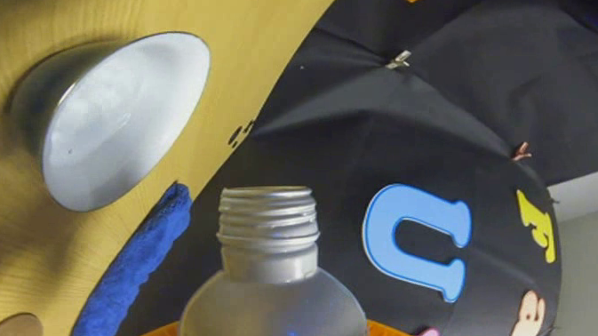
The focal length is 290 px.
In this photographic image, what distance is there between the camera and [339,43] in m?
0.637

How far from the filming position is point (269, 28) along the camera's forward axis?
319 mm

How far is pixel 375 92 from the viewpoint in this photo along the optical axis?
0.619 metres

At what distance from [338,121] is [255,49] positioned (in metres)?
0.336

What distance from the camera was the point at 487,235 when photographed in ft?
1.818

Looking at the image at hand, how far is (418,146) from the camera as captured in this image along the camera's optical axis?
58.8 centimetres

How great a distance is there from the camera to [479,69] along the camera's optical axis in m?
0.557

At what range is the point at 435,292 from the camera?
0.532 meters

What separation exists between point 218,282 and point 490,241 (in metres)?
0.700

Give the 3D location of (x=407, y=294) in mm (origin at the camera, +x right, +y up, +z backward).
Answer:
(246, -302, -525)

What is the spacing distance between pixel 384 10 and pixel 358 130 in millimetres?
406

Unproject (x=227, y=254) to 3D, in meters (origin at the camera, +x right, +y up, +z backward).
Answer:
(-0.022, -0.030, -0.082)

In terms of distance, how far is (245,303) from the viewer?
2.83 inches

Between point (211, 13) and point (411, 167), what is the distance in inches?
20.69
